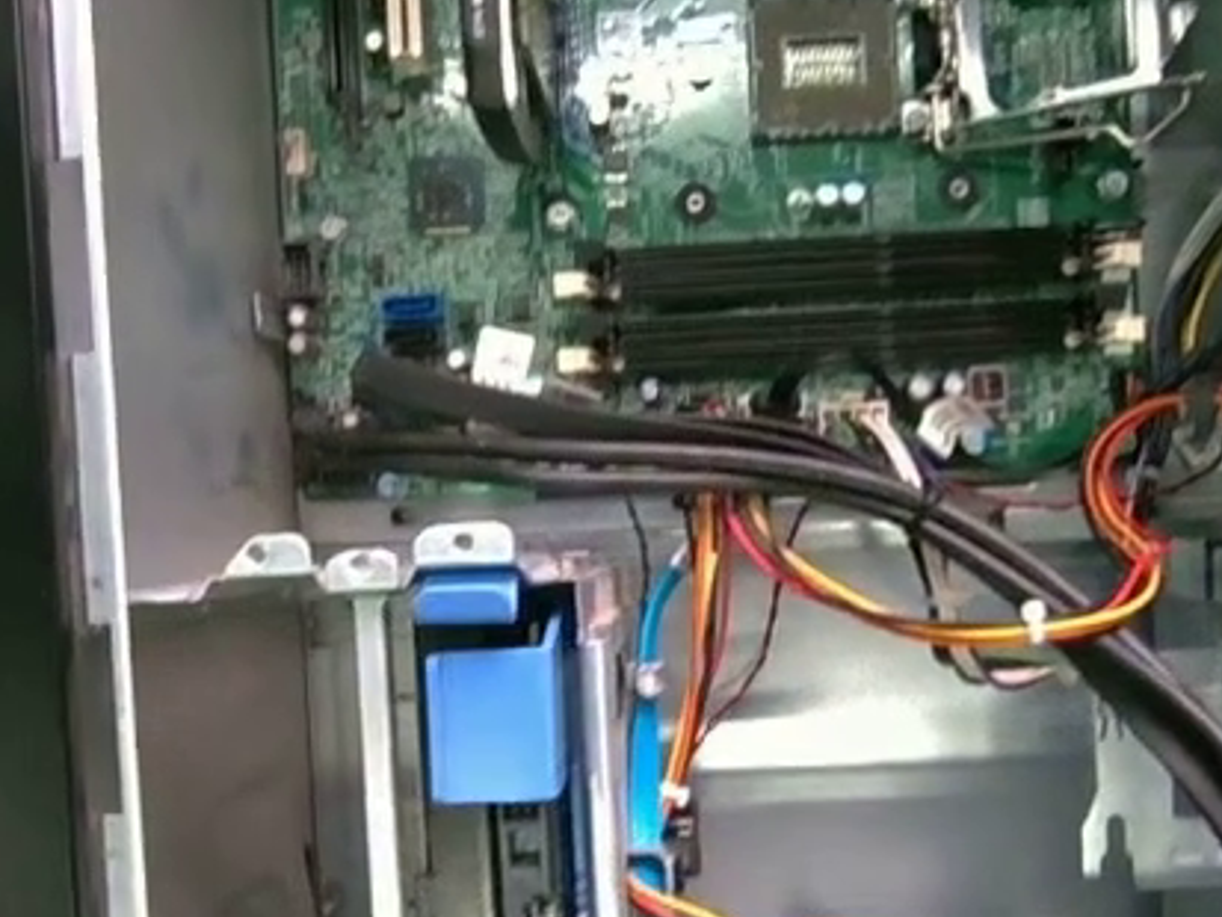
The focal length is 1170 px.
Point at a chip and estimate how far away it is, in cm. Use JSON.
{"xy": [824, 48], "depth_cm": 33.1}
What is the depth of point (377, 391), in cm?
27.9
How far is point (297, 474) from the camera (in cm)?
33.9
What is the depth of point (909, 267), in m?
0.329
